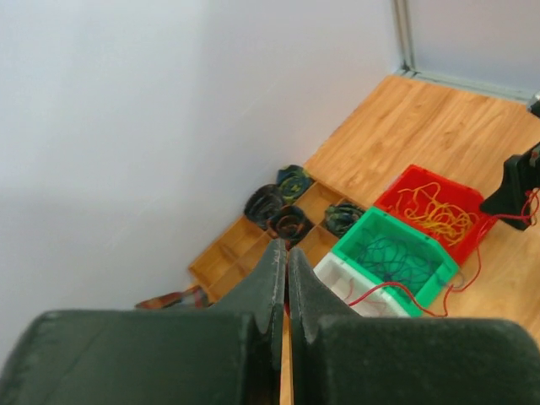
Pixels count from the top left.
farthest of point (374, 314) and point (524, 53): point (524, 53)
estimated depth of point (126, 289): 751 millimeters
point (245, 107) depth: 755 millimeters
